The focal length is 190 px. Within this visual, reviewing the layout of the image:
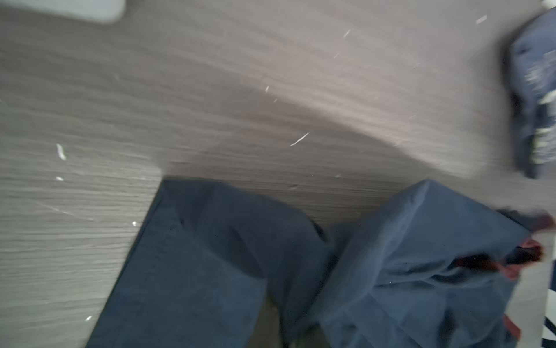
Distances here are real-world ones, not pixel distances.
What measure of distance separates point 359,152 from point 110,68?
0.241 metres

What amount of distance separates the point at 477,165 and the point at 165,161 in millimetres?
440

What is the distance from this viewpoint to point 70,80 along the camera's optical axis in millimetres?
137

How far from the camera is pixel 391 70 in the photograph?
0.785 ft

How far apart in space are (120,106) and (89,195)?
0.066m

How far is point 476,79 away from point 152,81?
43.4 cm

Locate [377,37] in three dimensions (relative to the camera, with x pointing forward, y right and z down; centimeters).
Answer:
(22.9, 11.1, -14.3)

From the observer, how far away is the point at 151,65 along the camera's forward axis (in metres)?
0.153

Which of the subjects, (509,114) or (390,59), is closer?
(390,59)

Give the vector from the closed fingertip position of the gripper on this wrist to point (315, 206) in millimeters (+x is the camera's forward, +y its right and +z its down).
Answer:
(119, 36, -11)

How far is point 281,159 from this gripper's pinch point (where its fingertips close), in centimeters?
11.8

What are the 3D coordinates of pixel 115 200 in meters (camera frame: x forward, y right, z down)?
(0.150, -0.130, 0.024)

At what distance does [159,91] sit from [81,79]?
4.8cm

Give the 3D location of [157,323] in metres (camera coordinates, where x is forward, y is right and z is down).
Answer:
(0.164, -0.106, 0.123)

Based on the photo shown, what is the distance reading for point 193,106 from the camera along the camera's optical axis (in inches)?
6.51

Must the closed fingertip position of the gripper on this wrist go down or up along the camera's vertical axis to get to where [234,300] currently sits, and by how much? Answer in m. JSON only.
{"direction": "down", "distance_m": 0.067}

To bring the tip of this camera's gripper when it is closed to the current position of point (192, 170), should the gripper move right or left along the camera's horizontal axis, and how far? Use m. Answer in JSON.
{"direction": "left", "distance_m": 0.078}

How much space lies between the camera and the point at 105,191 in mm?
148

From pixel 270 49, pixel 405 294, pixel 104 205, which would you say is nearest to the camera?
pixel 104 205

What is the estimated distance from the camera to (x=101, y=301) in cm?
15.1

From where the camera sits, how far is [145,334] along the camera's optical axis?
161 millimetres

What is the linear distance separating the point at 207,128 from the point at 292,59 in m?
0.104

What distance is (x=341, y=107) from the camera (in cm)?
21.7

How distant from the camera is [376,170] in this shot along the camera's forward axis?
0.240 m

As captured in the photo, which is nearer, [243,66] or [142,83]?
[142,83]

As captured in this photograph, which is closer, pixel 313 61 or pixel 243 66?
pixel 243 66

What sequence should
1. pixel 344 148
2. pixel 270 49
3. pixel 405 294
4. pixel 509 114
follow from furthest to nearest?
pixel 509 114 > pixel 405 294 > pixel 344 148 > pixel 270 49
